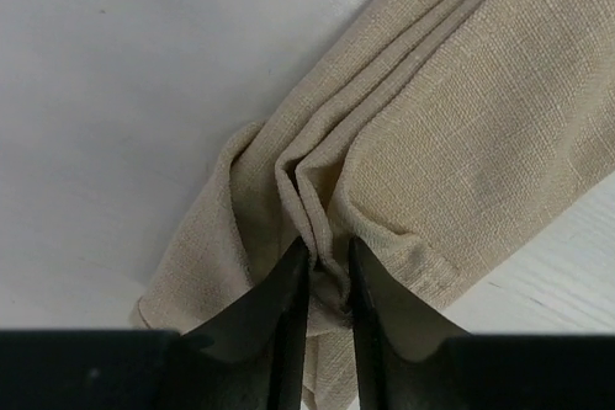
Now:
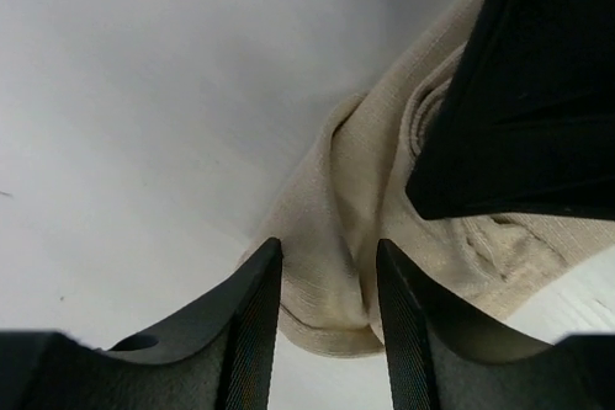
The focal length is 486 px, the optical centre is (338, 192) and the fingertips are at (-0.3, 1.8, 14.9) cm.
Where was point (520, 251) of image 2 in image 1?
[416, 261]
